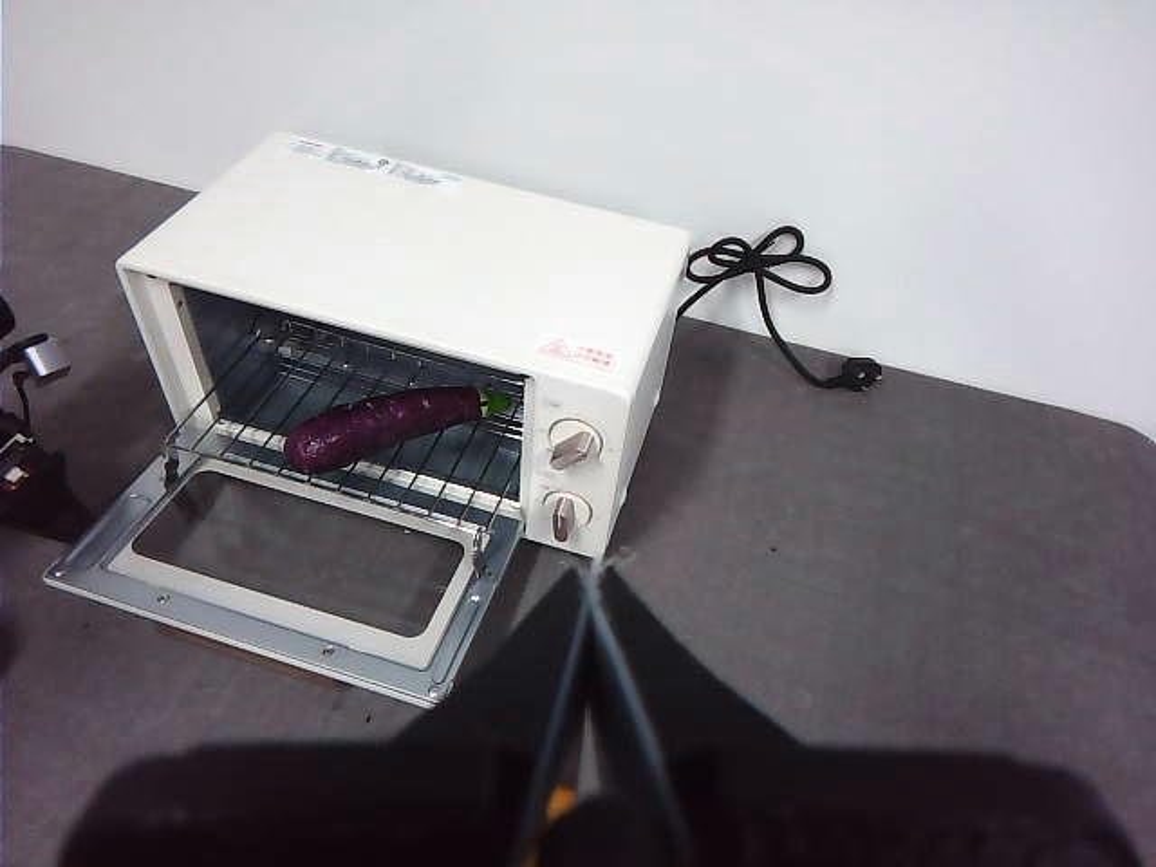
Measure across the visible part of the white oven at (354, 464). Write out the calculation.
Real span ≈ 39.4 cm
Edge pixels: (304, 667), (428, 169)
Apparent span = √((428 - 304)² + (667 - 169)²) = 513 px
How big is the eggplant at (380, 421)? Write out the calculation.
Real span ≈ 15.0 cm
Edge pixels: (286, 454), (477, 388)
Apparent span = √((477 - 286)² + (454 - 388)²) = 202 px
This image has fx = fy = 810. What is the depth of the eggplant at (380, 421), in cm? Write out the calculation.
Depth = focal length · real span / apparent span = 810 · 15.0 / 202 = 60.1 cm
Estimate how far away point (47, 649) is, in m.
0.563
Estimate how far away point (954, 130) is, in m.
0.712
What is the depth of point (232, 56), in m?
0.847
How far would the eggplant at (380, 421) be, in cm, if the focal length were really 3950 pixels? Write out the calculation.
Depth = focal length · real span / apparent span = 3950 · 15.0 / 202 = 293.3 cm
